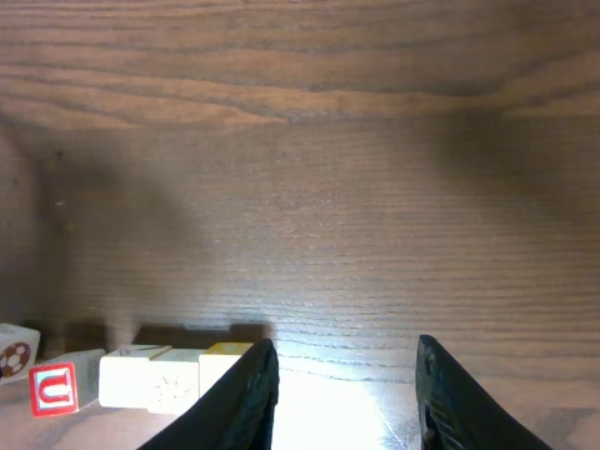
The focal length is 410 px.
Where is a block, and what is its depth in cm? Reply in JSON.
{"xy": [63, 379], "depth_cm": 23.9}
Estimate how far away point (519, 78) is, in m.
0.256
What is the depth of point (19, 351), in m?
0.257
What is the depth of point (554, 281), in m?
0.248
